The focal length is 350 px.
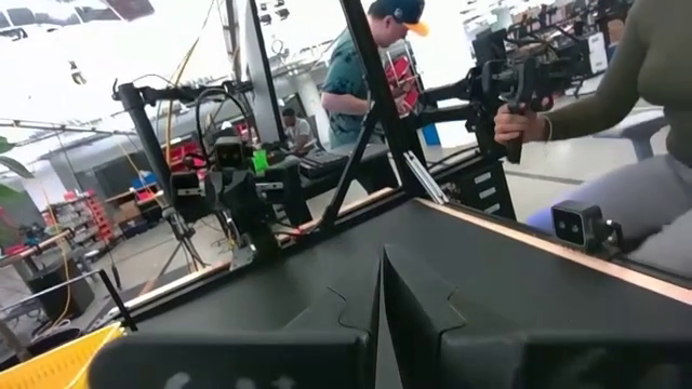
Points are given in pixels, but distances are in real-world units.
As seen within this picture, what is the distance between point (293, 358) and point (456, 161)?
85.5 centimetres

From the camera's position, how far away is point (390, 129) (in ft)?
2.48

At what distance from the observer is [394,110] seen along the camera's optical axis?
0.75 m

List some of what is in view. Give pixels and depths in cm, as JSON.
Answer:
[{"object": "person", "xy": [362, 65], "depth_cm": 72.4}]

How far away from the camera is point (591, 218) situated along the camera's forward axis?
0.38 meters

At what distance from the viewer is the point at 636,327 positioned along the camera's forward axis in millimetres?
66

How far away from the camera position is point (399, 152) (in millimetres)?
770

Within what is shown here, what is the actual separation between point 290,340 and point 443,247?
432 mm

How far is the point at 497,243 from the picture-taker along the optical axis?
41.8 cm

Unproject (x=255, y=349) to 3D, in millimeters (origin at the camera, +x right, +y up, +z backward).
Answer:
(-10, -17, -38)

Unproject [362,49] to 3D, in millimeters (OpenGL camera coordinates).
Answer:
(28, 300, -707)

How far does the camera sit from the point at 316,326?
0.203 ft

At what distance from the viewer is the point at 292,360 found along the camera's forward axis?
0.127 ft
